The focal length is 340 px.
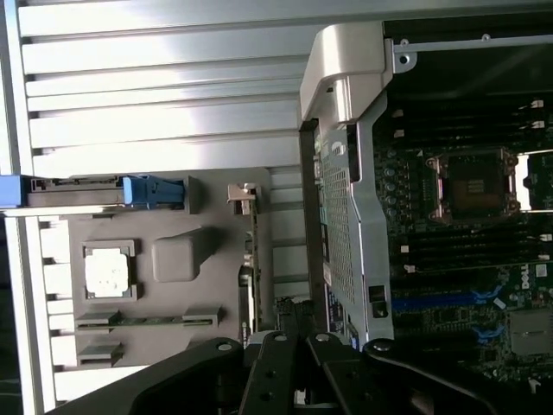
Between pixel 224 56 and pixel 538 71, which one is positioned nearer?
pixel 538 71

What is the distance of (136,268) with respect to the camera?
36.4cm

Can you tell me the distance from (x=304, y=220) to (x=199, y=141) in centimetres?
14.3

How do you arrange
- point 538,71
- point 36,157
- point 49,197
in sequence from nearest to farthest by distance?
point 49,197 < point 538,71 < point 36,157

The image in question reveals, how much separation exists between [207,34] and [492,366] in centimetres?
47.1

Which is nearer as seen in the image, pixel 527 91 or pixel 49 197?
pixel 49 197

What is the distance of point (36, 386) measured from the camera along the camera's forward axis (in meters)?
0.373

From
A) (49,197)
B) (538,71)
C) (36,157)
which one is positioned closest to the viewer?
(49,197)

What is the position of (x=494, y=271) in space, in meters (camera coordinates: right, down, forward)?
(0.233, 0.064, 0.358)

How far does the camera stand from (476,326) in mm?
360

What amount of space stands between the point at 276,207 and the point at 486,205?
0.220 meters

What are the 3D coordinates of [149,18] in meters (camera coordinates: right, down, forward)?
(-0.136, -0.208, 0.362)

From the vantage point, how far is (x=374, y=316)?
204 mm

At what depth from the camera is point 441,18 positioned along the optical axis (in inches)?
7.88

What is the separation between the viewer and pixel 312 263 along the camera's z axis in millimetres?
355

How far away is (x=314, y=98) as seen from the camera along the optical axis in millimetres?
249

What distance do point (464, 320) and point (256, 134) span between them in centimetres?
29.8

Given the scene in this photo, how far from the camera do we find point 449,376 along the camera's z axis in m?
0.086

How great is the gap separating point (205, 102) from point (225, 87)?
0.090 ft

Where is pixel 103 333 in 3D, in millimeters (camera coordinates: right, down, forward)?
(-174, 123, 340)

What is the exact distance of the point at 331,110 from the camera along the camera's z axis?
294 mm

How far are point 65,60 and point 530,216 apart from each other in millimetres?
527

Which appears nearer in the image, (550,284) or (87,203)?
(87,203)
